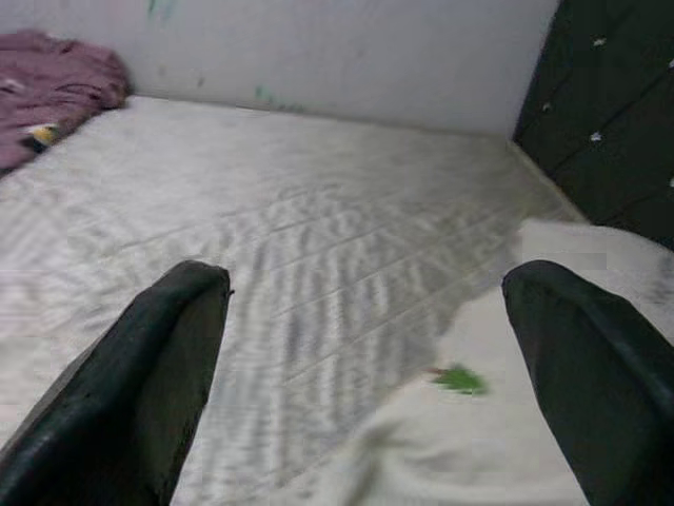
### Which is the more distant of the small green scrap at column 458, row 377 and pixel column 322, row 176?
Pixel column 322, row 176.

### How far back from the lens is pixel column 151, row 181? [cm]
88.6 cm.

### Could you figure out which of pixel column 254, row 372 and pixel column 605, row 320 is farther away?
Pixel column 254, row 372.

### camera-to-pixel column 192, row 186 minus camera-to-pixel column 113, row 263? [cm]
22.2 cm.

### How far into the scene is pixel column 256, row 469, counting from the camera? [cm]
42.7 cm.

